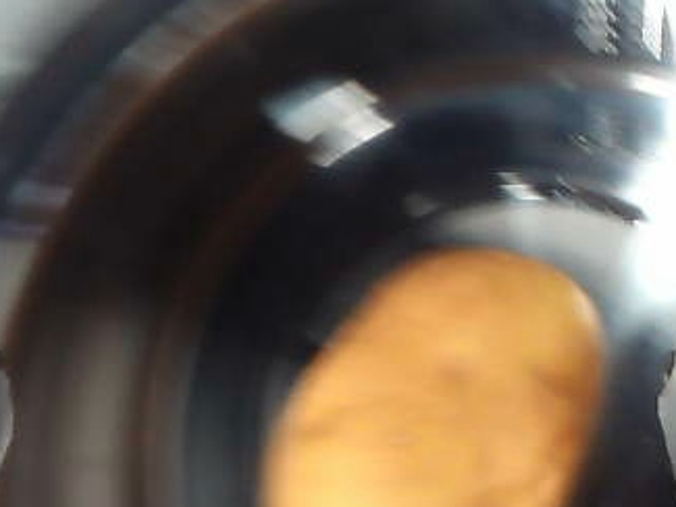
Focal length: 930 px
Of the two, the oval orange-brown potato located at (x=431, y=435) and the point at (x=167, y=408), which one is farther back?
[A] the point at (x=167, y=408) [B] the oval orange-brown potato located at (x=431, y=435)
A
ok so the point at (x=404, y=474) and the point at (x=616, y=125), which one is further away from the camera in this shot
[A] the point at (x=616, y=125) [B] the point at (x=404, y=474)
A
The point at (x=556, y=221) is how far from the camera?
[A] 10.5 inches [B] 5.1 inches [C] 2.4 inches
A
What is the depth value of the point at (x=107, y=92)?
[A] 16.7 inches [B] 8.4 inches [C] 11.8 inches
B
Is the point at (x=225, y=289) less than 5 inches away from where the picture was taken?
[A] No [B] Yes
A
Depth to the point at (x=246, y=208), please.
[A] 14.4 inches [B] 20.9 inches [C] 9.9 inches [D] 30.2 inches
C
